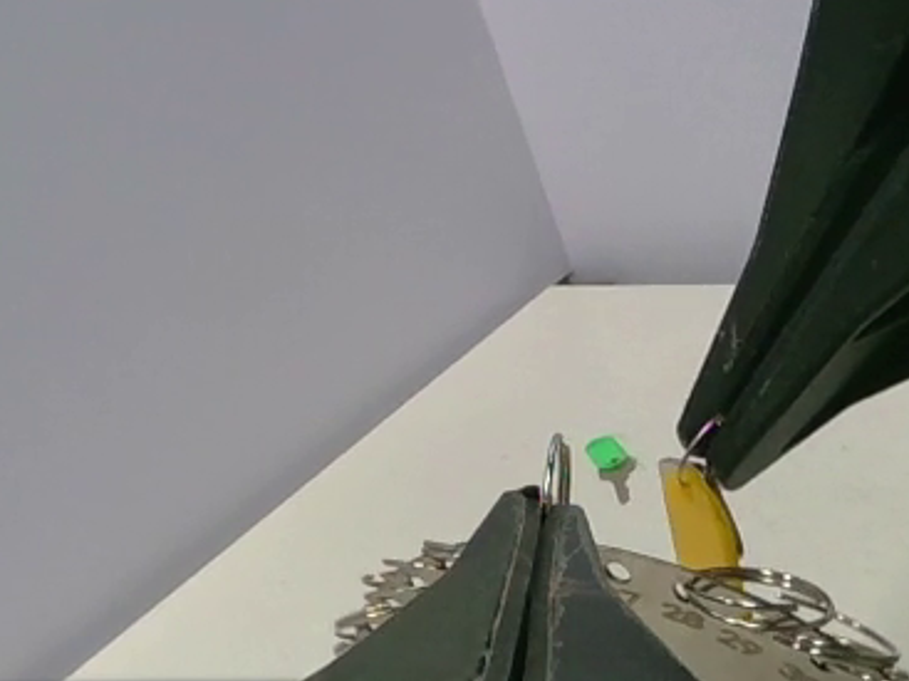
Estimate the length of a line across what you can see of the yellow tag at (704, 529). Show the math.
Actual size ≈ 1.8 cm
Edges: (692, 467), (712, 566)
Size in the image = √((712 - 692)² + (566 - 467)²) = 101 px
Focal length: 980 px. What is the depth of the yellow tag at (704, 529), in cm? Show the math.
Depth = focal length × actual size / size in the image = 980 × 1.8 / 101 = 17.5 cm
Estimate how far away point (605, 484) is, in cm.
66.1
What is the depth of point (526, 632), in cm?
9.3
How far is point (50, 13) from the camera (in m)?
0.63
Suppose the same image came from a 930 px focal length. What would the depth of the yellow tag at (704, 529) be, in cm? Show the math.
Depth = focal length × actual size / size in the image = 930 × 1.8 / 101 = 16.6 cm
